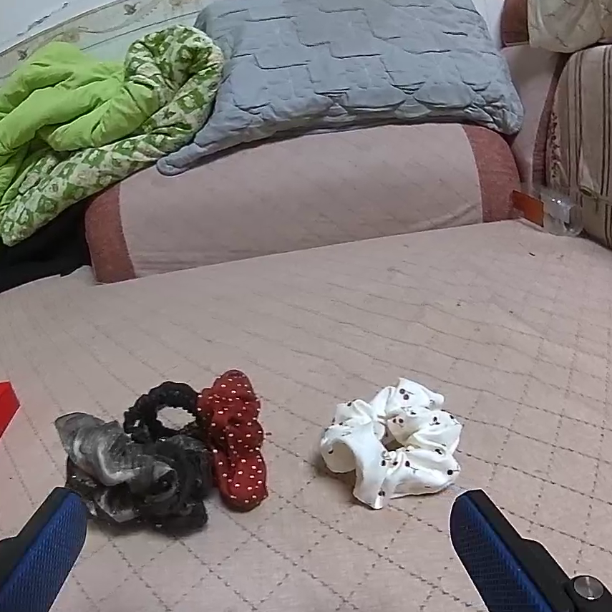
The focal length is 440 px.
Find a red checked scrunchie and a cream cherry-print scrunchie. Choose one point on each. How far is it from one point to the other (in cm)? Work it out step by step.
Red checked scrunchie: at (226, 408), depth ≈ 26.3 cm
Cream cherry-print scrunchie: at (409, 414), depth ≈ 25.9 cm
Gap across the image ≈ 11.2 cm
Depth gap = 26.3 − 25.9 = 0.4 cm
Straight-line distance = √(gap across the image² + depth gap²) = √(11.2² + 0.4²) = 11.2 cm
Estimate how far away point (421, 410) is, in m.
0.263
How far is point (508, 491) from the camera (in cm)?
23.2
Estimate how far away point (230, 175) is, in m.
0.689
